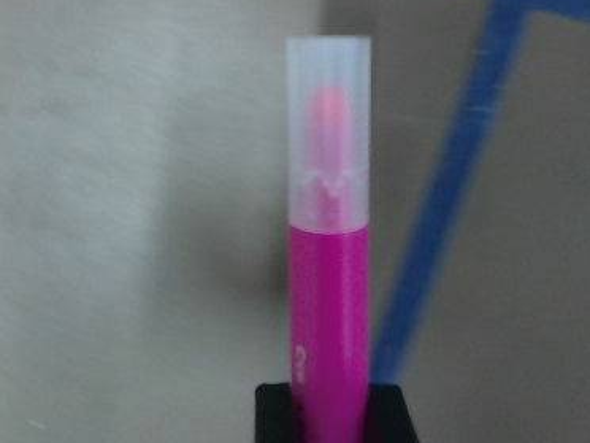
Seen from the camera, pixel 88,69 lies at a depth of 178 mm.
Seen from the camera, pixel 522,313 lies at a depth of 200 mm.
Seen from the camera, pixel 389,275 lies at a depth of 196 mm.
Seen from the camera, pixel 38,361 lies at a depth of 198 mm.
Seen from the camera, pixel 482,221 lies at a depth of 193 mm.
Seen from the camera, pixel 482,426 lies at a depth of 209 mm.
